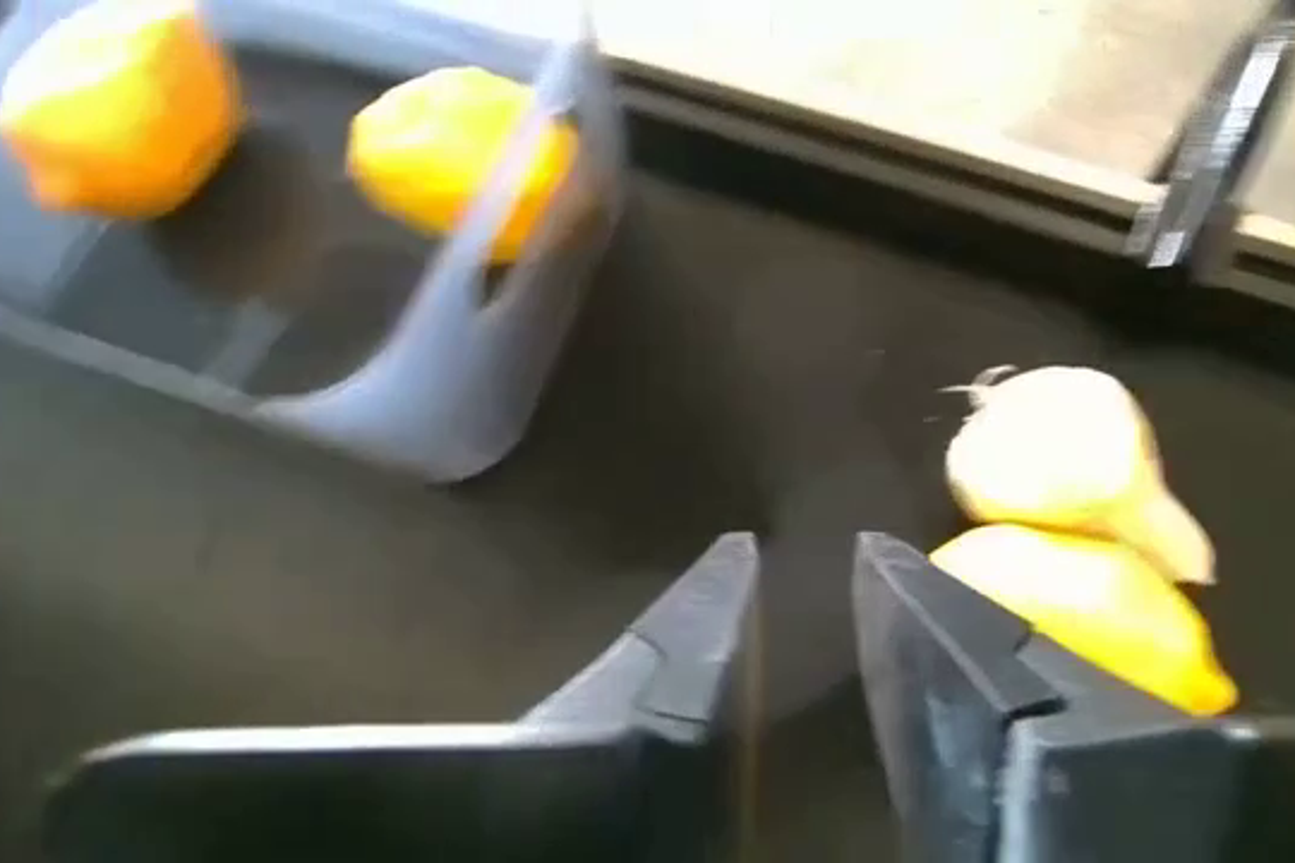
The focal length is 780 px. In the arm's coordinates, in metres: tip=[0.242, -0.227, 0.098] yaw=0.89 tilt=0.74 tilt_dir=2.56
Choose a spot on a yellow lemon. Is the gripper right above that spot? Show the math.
Yellow lemon: pixel (121, 94)
Where the gripper would land: (821, 649)
Error right in the image ≈ -0.205 m
Error up in the image ≈ 0.157 m
Image right, in the arm's axes = (cos(yaw), sin(yaw)) = (cos(0.89), sin(0.89)) = (0.629, 0.777)
Image up, in the arm's axes = (-sin(yaw), cos(yaw)) = (-0.777, 0.629)
Move = error right * image right + error up * image up = -0.205 * (0.629, 0.777) + 0.157 * (-0.777, 0.629) = (-0.251, -0.061) m
New position = tip + move = (0.242, -0.227) + (-0.251, -0.061) = (-0.009, -0.288) m
Length of the move = sqrt((-0.251)^2 + (-0.061)^2) = 0.258 m
Lined up (within 0.02 m)? 0.258 >= 0.02, so no
